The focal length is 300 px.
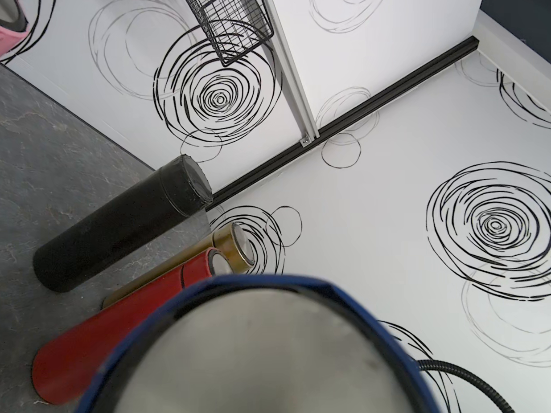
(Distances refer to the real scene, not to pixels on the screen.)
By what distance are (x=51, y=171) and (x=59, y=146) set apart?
63mm

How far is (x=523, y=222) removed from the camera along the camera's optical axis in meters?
0.72

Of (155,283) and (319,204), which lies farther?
(319,204)

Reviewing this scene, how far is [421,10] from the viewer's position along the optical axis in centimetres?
75.1

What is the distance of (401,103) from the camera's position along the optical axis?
3.036ft

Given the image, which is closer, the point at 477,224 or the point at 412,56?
the point at 477,224

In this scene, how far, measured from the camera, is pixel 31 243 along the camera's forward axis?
356mm

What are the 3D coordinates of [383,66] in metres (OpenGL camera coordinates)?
(0.301, 0.371, -0.851)

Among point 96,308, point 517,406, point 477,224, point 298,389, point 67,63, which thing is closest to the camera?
point 298,389

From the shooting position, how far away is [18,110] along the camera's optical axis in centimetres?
42.8

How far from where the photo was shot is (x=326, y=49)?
72.3 cm

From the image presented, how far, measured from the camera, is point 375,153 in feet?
2.95

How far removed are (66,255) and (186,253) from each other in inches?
5.46

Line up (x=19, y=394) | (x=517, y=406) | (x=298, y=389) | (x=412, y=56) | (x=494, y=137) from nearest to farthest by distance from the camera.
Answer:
(x=298, y=389) < (x=19, y=394) < (x=517, y=406) < (x=494, y=137) < (x=412, y=56)

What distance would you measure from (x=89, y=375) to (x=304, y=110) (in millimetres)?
716

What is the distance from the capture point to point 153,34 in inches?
21.49

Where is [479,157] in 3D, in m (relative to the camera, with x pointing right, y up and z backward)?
(0.525, 0.119, -0.801)

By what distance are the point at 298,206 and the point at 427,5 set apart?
1.908ft

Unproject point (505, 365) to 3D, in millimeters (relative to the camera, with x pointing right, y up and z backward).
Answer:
(472, -306, -652)

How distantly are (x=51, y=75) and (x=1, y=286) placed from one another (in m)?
0.39

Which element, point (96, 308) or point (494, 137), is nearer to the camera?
point (96, 308)

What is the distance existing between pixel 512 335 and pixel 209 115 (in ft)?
2.69

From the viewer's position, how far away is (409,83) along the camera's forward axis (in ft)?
3.01
